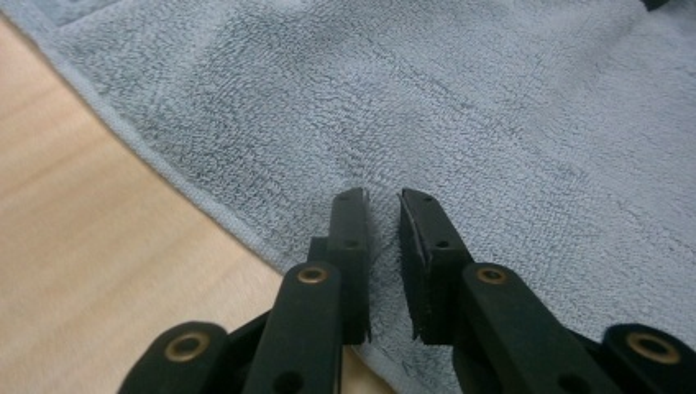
Q: With the spot at pixel (189, 212) as zero, what's the depth of the spot at pixel (652, 289)?
A: 6.7 centimeters
B: 3.2 centimeters
A: B: 3.2 centimeters
Q: With the spot at pixel (77, 339) as zero, what's the depth of the spot at pixel (622, 89)?
A: 13.6 centimeters
B: 6.6 centimeters
C: 9.5 centimeters
A: C: 9.5 centimeters
Q: With the spot at pixel (473, 334) as zero, what's the depth of the spot at pixel (23, 56)?
A: 4.7 centimeters
B: 2.3 centimeters
C: 9.8 centimeters
A: A: 4.7 centimeters
Q: Judging from the image, how far is the spot at pixel (473, 334) from the spot at pixel (189, 212)?
A: 4.2 centimeters
B: 7.5 centimeters
C: 2.3 centimeters
D: 1.3 centimeters
A: B: 7.5 centimeters
Q: The spot at pixel (489, 168) is how far from the camera?
A: 13.7 centimeters
B: 6.6 centimeters
A: A: 13.7 centimeters
Q: What distance is there between the spot at pixel (77, 339) and the spot at pixel (652, 289)?
A: 72.2 centimeters
B: 18.5 centimeters
C: 36.5 centimeters
D: 9.4 centimeters
A: B: 18.5 centimeters
